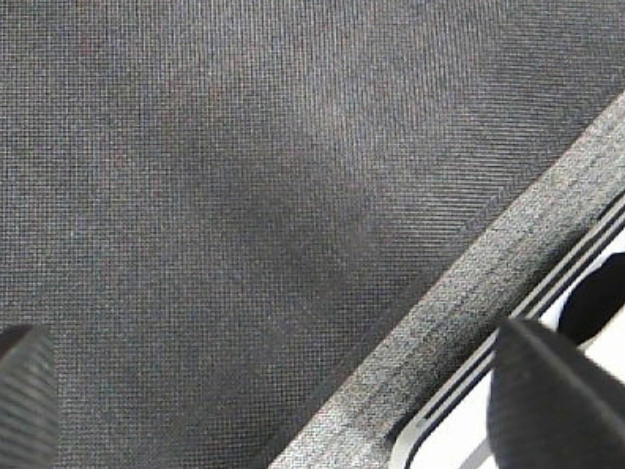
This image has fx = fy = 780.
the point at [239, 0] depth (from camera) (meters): 0.326
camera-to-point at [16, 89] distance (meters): 0.319
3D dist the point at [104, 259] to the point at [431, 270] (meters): 0.131
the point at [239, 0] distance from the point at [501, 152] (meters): 0.127
